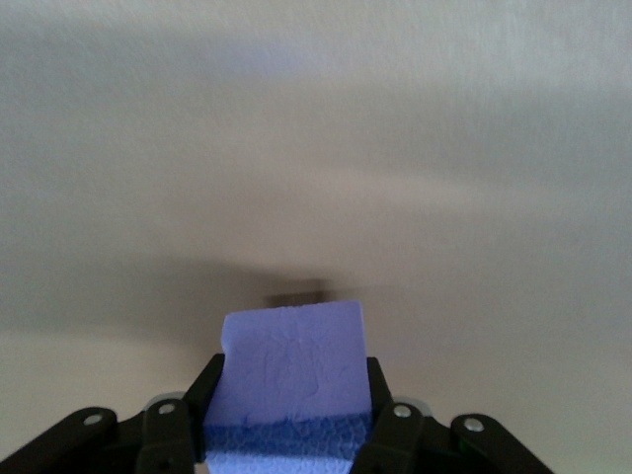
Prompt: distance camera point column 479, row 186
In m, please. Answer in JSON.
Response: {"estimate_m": 0.164}

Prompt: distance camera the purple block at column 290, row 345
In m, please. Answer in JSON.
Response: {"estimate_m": 0.138}

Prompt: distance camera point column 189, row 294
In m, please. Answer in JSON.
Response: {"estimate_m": 0.187}

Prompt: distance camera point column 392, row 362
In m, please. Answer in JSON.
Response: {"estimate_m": 0.210}

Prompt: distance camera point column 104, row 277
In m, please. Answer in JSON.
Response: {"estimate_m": 0.182}

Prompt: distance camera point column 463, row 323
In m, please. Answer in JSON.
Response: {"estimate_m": 0.198}

